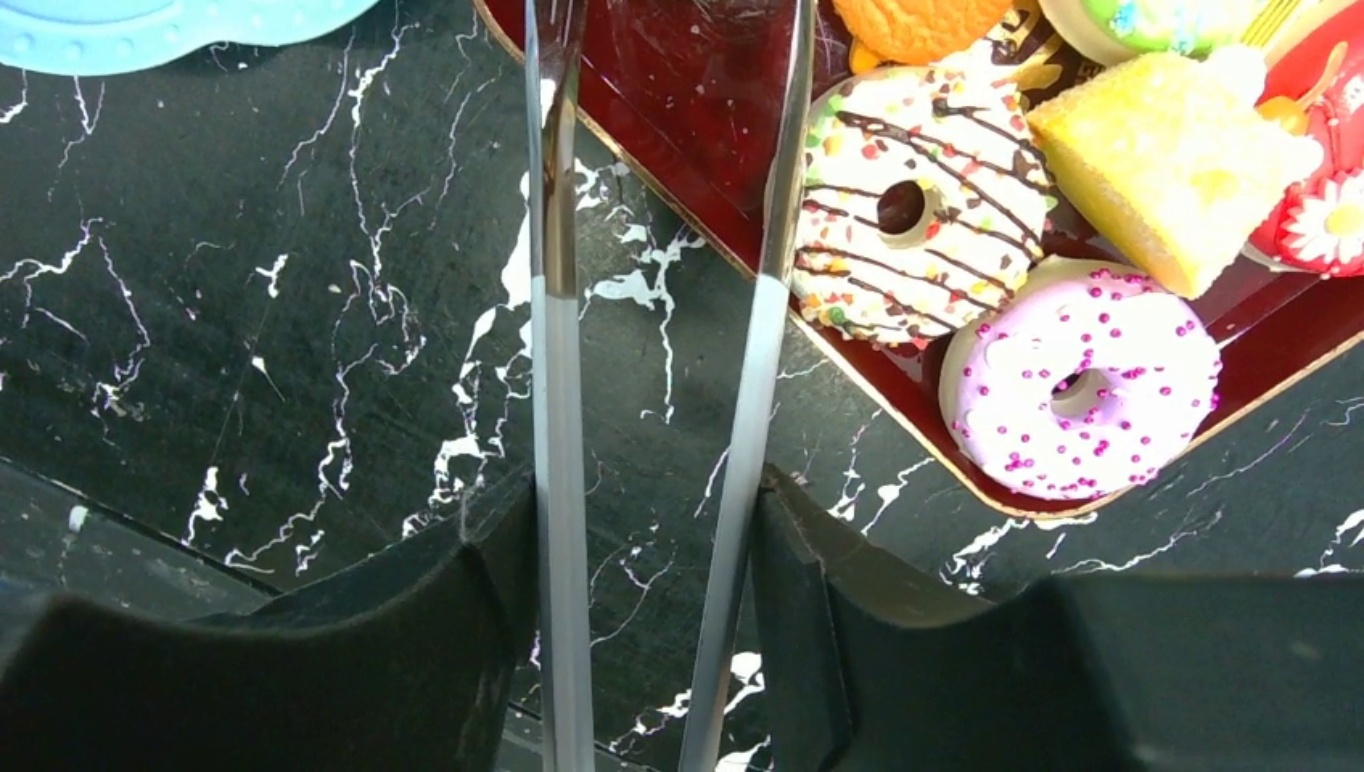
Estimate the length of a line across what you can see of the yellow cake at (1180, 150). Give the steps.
Actual size ~ 4.6 cm
Edge pixels: (1119, 65), (1246, 241)
Size in pixels = sqrt((1246 - 1119)**2 + (241 - 65)**2) = 217 px
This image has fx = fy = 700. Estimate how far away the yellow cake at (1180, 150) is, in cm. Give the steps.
Distance from the camera = focal length * actual size / size in pixels = 700 * 4.6 / 217 = 14.8 cm
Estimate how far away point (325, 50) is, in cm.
19.1
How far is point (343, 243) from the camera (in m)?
0.215
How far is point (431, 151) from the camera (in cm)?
20.1
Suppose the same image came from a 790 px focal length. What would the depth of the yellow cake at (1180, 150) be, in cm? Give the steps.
Distance from the camera = focal length * actual size / size in pixels = 790 * 4.6 / 217 = 16.7 cm
